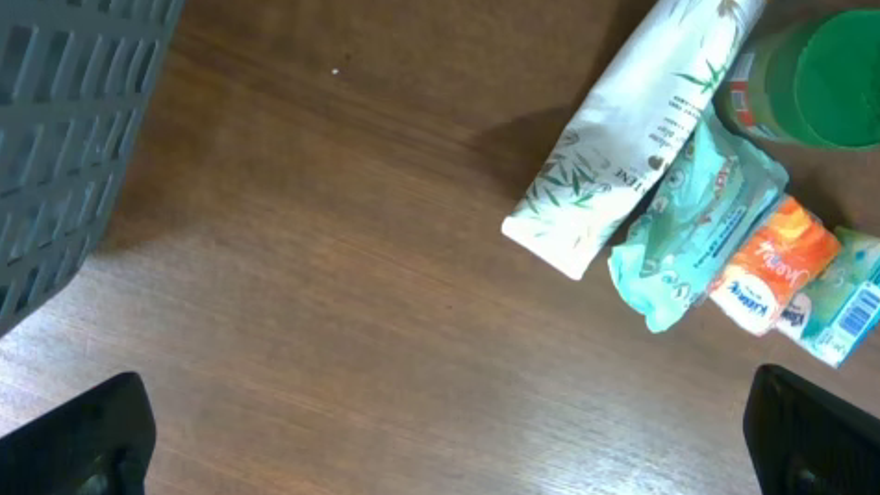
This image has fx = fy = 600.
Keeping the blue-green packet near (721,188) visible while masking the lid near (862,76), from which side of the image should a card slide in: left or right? right
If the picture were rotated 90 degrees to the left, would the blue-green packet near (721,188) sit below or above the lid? below
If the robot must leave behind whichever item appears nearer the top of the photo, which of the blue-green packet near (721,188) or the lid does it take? the blue-green packet
